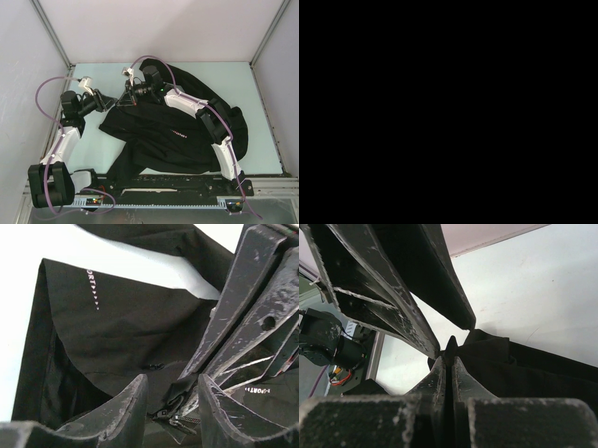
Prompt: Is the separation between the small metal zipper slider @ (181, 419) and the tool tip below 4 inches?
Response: yes

